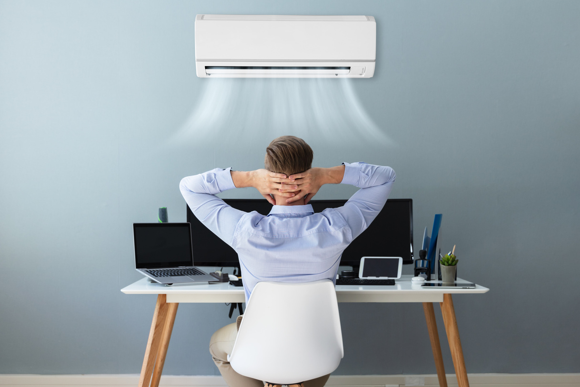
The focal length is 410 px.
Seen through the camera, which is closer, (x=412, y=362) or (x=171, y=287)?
(x=171, y=287)

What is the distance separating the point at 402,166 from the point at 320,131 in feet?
1.69

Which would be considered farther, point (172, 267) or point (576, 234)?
point (576, 234)

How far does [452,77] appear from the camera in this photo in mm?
2367

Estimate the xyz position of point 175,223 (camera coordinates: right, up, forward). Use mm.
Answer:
(-582, -154, 2048)

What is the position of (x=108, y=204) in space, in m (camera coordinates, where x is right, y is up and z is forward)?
(-1.04, -0.06, 2.31)

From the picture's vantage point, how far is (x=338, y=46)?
2.23m

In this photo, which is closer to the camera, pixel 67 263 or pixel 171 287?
pixel 171 287

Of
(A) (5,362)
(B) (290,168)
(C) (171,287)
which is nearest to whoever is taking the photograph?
(B) (290,168)

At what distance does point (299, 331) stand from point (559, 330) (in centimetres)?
195

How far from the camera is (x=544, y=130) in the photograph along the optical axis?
238 centimetres

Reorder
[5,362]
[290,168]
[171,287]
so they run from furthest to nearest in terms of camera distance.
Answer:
[5,362], [171,287], [290,168]

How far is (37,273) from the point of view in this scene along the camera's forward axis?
230 cm

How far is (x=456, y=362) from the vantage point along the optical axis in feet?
5.72

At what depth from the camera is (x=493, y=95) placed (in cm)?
237

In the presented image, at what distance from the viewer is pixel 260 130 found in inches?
92.0

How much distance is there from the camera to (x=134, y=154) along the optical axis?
231 cm

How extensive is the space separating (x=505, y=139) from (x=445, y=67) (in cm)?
55

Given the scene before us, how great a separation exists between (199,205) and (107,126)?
49.4 inches

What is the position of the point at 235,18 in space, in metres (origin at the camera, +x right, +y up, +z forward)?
(-0.30, 0.95, 2.22)

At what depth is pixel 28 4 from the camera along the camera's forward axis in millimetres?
2283

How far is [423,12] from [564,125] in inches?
41.4

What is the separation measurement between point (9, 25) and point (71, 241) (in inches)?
49.8
